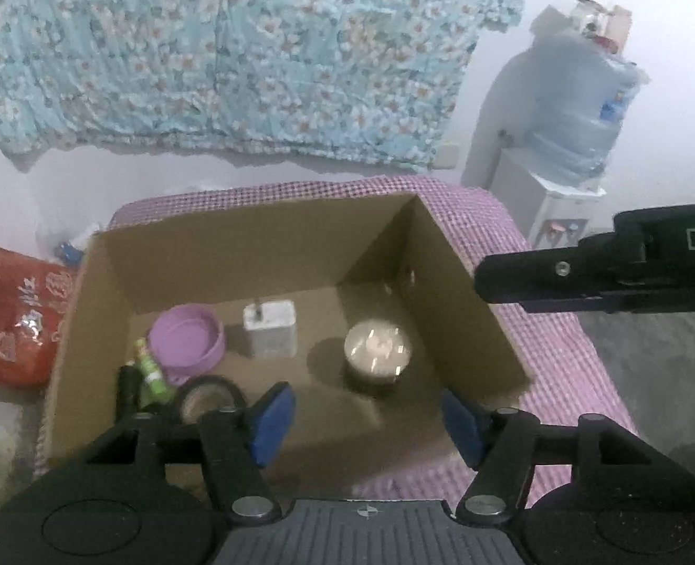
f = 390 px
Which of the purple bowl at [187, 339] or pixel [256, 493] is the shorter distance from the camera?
pixel [256, 493]
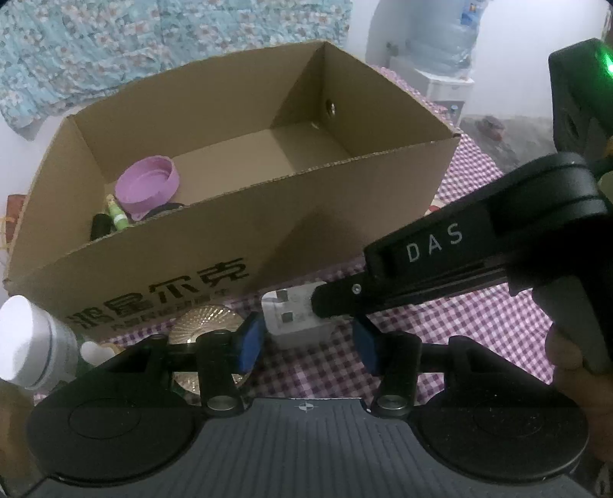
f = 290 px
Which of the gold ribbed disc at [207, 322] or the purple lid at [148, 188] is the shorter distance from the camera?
the gold ribbed disc
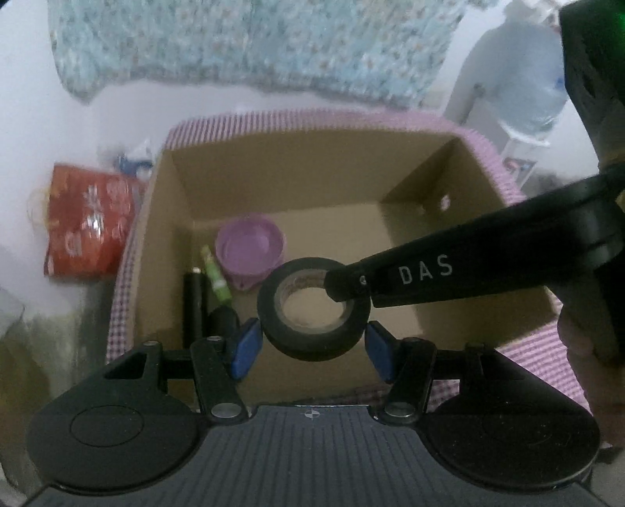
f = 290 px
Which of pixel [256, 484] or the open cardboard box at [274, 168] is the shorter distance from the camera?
pixel [256, 484]
